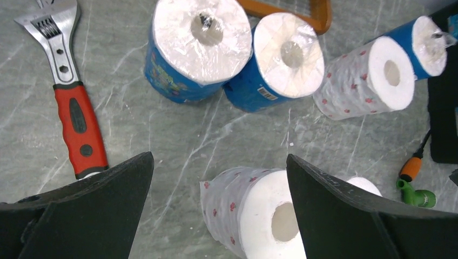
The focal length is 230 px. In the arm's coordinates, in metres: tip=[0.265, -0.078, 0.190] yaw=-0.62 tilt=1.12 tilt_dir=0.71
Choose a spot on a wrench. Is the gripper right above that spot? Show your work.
Wrench: pixel (70, 102)
Where the gripper would land: (164, 164)
Offset right in the picture ~ -0.111 m
Offset up in the picture ~ 0.066 m
Picture right, in the arm's axes = (cos(yaw), sin(yaw)) = (cos(-0.62), sin(-0.62)) = (0.814, -0.581)
Picture up, in the arm's axes = (-sin(yaw), cos(yaw)) = (0.581, 0.814)
Move = offset right * picture right + offset up * picture up = -0.111 * (0.814, -0.581) + 0.066 * (0.581, 0.814) = (-0.052, 0.118) m
New position = tip + move = (0.265, -0.078) + (-0.052, 0.118) = (0.213, 0.040) m
Distance to move = sqrt((-0.052)**2 + 0.118**2) = 0.129 m
Lined up (within 0.02 m)? 0.129 >= 0.02, so no
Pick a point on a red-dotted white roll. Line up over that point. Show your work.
Red-dotted white roll: pixel (259, 216)
Where the gripper would land: (164, 164)
Offset right in the picture ~ 0.073 m
Offset up in the picture ~ -0.051 m
Picture right, in the arm's axes = (cos(yaw), sin(yaw)) = (cos(-0.62), sin(-0.62)) = (0.814, -0.581)
Picture up, in the arm's axes = (-sin(yaw), cos(yaw)) = (0.581, 0.814)
Move = offset right * picture right + offset up * picture up = 0.073 * (0.814, -0.581) + (-0.051) * (0.581, 0.814) = (0.030, -0.084) m
New position = tip + move = (0.265, -0.078) + (0.030, -0.084) = (0.295, -0.162) m
Distance to move = sqrt(0.030**2 + (-0.084)**2) = 0.089 m
Lined up to begin with (within 0.02 m)? 0.089 >= 0.02, so no
